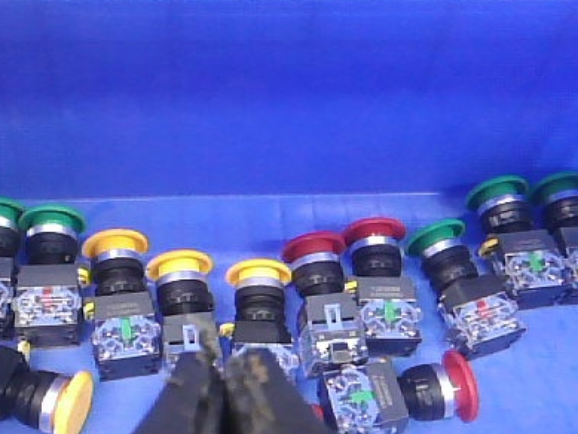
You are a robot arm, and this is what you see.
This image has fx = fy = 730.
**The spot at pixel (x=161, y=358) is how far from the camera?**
381 millimeters

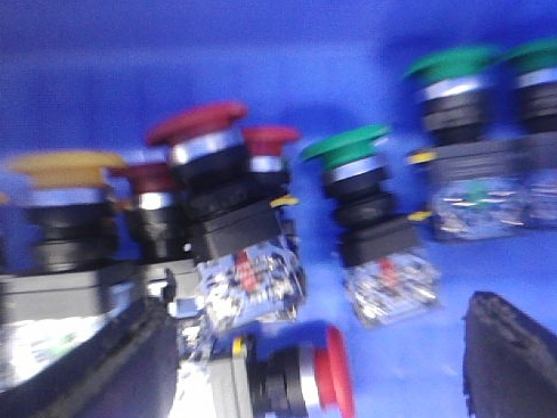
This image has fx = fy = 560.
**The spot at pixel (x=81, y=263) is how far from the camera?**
184 millimeters

